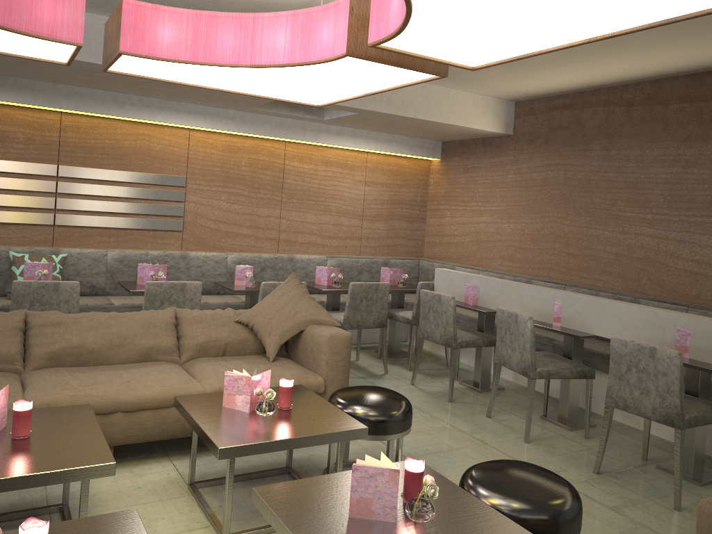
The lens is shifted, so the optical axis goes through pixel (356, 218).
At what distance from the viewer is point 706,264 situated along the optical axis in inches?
169

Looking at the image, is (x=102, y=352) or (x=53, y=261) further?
(x=53, y=261)

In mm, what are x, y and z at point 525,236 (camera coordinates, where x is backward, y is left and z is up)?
(-5771, -1589, -164)

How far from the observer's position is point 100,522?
5.61 feet

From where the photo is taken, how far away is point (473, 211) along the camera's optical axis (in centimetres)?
642

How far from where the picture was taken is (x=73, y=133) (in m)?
5.18

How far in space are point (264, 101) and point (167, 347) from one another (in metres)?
2.34

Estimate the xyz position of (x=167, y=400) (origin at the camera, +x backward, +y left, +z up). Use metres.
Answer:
(-3.03, 0.93, -0.89)

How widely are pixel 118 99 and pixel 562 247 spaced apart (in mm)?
4015

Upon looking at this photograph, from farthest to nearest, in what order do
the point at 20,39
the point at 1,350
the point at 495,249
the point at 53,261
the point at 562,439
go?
the point at 495,249 > the point at 53,261 > the point at 562,439 > the point at 1,350 > the point at 20,39

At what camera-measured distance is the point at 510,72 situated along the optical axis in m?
4.83

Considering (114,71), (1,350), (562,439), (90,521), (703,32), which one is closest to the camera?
(90,521)

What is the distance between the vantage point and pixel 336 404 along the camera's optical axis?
2.92 meters

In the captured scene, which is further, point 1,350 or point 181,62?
point 1,350

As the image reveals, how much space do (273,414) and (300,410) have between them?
145mm

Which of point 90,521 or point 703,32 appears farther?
point 703,32

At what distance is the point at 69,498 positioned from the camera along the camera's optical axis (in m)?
2.56

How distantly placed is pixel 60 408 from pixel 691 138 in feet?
14.2

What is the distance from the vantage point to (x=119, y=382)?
305 centimetres

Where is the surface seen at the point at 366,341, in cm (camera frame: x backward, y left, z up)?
(-622, -11, -125)

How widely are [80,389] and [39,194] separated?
274 centimetres

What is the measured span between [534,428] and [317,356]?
157 cm

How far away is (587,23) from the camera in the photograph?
5.71 ft
